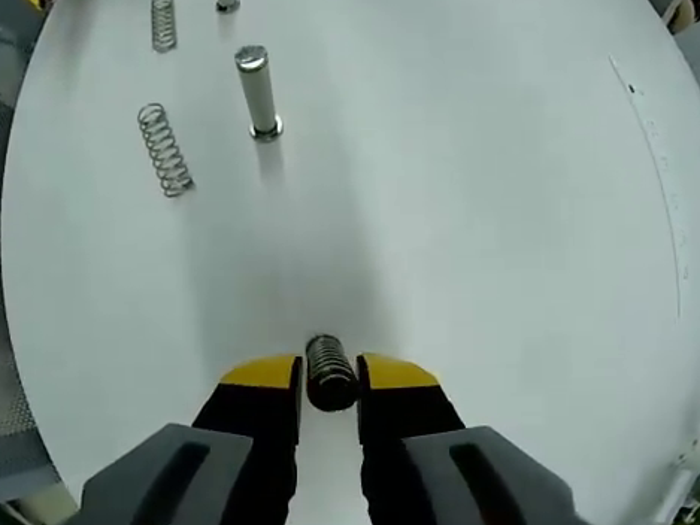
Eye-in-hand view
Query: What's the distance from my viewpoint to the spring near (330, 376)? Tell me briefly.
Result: Maybe 10.0 cm.
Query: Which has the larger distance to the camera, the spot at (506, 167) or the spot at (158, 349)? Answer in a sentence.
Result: The spot at (506, 167) is further.
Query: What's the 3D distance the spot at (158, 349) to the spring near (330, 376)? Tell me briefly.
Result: roughly 8.8 cm
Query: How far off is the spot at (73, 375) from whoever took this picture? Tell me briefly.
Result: Somewhere near 11.8 cm.
